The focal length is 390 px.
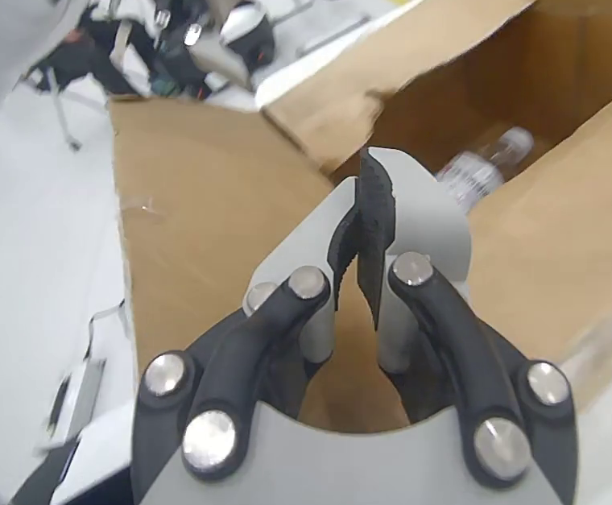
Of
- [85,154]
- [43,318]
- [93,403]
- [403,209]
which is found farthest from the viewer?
[85,154]

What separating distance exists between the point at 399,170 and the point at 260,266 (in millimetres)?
45

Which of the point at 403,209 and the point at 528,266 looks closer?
the point at 403,209

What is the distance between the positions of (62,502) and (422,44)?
909mm

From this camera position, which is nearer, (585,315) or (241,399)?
(241,399)

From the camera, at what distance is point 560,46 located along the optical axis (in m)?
0.27

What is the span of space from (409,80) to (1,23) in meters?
0.34

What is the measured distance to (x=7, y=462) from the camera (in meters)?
1.35

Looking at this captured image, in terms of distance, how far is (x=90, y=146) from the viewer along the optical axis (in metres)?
2.42

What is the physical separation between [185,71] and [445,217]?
7.470 ft

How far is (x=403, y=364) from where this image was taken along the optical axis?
93 mm

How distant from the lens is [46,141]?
8.921 ft

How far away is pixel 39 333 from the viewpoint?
1.63 metres

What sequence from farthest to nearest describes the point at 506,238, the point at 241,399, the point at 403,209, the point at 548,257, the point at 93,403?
the point at 93,403 → the point at 506,238 → the point at 548,257 → the point at 403,209 → the point at 241,399

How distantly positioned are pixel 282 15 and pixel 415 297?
2758 mm

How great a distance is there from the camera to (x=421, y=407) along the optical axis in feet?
0.28

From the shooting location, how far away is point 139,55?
2.05 meters

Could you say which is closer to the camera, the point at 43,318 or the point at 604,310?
the point at 604,310

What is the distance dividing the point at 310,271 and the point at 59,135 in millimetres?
3189

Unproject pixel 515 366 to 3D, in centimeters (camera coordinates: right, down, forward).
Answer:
(3.9, 2.2, 7.2)

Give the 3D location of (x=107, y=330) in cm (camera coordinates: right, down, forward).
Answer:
(-67.4, 25.7, 147.5)

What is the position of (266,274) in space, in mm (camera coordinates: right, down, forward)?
(-9, 5, 95)

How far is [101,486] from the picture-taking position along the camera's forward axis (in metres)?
0.74
